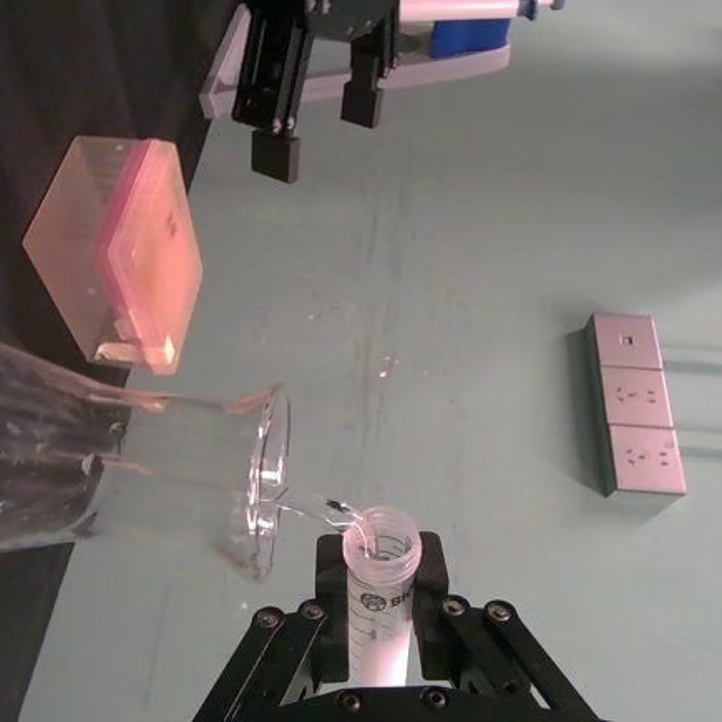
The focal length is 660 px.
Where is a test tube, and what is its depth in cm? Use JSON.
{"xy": [382, 543], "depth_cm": 15.0}
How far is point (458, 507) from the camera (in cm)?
77.2
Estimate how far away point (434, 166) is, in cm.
105.4
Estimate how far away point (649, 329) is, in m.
0.874
